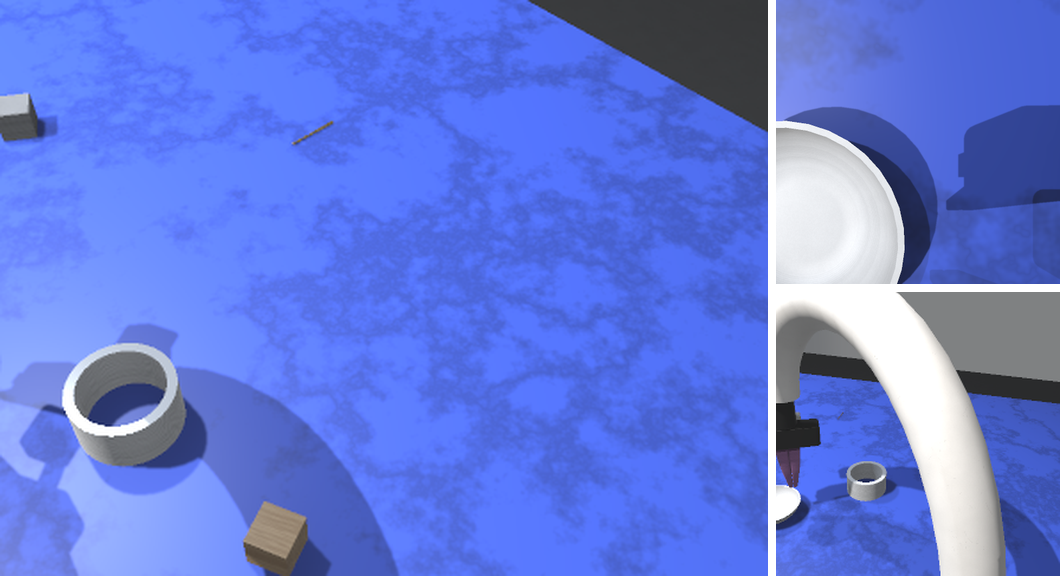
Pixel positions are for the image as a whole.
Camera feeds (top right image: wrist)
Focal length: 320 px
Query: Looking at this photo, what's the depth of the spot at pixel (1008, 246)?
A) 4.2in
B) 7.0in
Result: B
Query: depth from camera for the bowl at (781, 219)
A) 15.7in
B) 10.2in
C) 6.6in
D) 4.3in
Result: C
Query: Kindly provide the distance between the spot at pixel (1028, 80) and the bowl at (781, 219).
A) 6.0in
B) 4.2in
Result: A
